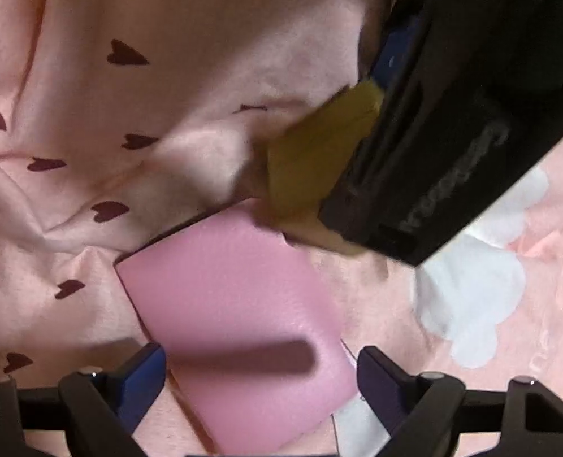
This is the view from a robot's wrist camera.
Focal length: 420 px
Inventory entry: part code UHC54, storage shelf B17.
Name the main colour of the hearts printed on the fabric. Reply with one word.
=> Maroon
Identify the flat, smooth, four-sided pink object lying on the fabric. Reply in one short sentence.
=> It looks like a pink wallet or card holder.
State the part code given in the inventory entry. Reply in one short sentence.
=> The part code is UHC54.
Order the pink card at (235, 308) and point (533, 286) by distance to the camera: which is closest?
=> pink card at (235, 308)
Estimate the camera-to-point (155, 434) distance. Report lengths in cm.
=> 16.4
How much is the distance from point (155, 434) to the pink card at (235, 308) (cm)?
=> 6.7
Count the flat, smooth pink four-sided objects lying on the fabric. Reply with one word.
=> One
